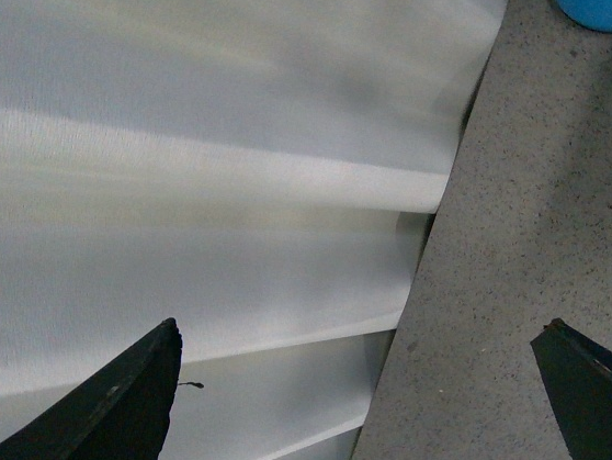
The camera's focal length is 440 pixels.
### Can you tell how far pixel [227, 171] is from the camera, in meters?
~0.287 m

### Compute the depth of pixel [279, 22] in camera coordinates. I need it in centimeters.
~32.1 cm

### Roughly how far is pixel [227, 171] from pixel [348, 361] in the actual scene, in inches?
~11.7 in

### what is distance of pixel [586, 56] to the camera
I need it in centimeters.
~33.3 cm

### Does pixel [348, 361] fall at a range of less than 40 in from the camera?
yes

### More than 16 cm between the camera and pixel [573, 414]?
no

